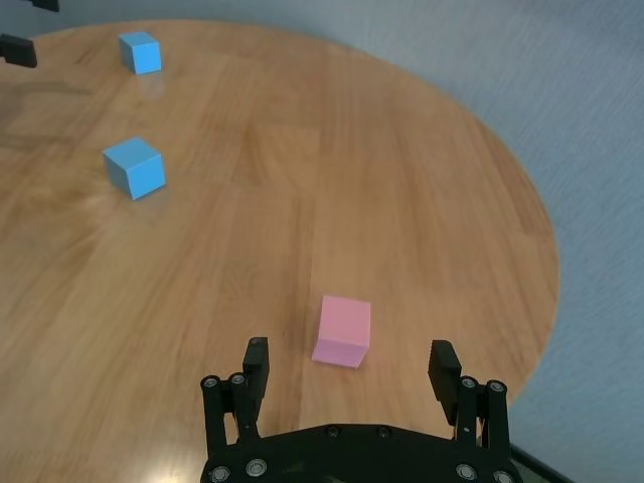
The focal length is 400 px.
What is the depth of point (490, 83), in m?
0.516
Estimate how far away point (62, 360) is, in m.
0.221
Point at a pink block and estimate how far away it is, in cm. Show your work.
Position in the image: (345, 319)
Edge pixels: (338, 365), (349, 299)
Size in pixels = sqrt((349 - 338)^2 + (365 - 299)^2) = 67 px
Physical size: about 4.1 cm
Distance = focal length * physical size / size in pixels = 400 * 4.1 / 67 = 24.5 cm
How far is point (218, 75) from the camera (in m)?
0.458
